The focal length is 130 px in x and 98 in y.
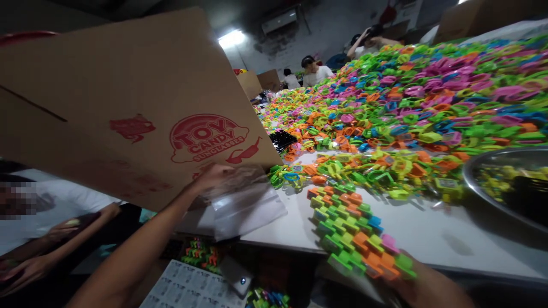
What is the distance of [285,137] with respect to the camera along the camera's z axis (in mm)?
708

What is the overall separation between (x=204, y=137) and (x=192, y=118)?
8.2 cm

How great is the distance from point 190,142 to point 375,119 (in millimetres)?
801

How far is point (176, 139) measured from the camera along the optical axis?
1.323 feet

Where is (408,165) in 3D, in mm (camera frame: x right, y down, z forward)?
(421, 43, 407)

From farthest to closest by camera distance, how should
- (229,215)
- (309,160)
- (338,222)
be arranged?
1. (309,160)
2. (229,215)
3. (338,222)

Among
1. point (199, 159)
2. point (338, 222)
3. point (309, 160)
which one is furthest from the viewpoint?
point (309, 160)

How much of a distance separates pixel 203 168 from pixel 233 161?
0.113 m

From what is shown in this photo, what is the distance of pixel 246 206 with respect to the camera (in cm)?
54.0

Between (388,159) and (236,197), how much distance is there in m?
0.608

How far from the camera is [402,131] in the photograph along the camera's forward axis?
1.919ft

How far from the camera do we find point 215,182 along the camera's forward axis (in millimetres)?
401

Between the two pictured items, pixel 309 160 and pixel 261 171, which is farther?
pixel 309 160

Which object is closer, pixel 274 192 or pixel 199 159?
pixel 199 159

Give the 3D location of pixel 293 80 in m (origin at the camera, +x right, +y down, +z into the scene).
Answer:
(0.739, -3.079, 4.217)

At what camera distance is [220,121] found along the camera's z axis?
425 mm

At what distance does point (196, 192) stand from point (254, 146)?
0.284 metres

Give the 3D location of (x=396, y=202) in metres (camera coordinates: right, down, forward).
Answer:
(0.392, 0.198, 0.415)

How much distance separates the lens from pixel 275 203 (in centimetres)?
52.1

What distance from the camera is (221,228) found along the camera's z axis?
0.486 m

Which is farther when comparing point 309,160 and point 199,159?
point 309,160

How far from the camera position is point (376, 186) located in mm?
448

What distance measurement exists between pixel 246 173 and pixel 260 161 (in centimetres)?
9.3
